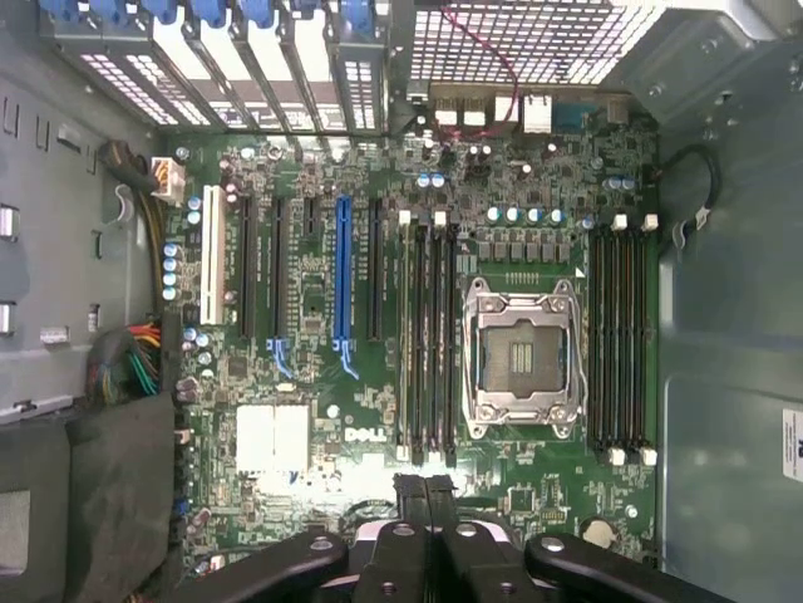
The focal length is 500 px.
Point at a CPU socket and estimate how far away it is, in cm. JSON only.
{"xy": [522, 367], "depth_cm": 32.5}
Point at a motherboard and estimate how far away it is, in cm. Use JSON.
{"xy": [417, 304], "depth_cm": 32.6}
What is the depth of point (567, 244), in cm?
32.7
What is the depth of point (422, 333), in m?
0.325
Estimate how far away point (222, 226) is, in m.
0.319
